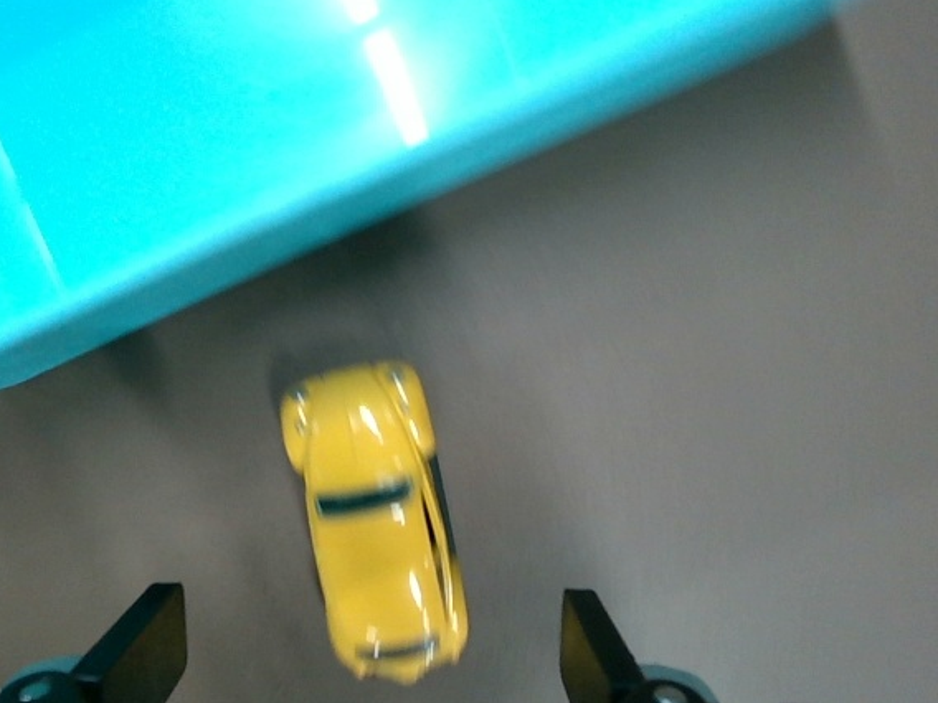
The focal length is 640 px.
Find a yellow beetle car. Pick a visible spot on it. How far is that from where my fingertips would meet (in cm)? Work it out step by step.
Where the fingertips would meet: at (374, 625), depth ≈ 16.4 cm
Yellow beetle car: at (355, 424), depth ≈ 18.9 cm
Forward = object depth − fingertip depth = 18.9 − 16.4 = 2.5 cm
Right of the fingertips ≈ -0.7 cm
Down from the fingertips ≈ -5.0 cm
Distance = √(forward² + right² + down²) = √(2.5² + (-0.7)² + (-5.0)²) = 5.6 cm
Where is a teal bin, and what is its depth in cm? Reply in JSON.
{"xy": [106, 152], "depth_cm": 21.4}
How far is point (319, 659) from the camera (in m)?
0.23
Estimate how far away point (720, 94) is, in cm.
20.7
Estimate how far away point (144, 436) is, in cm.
22.3
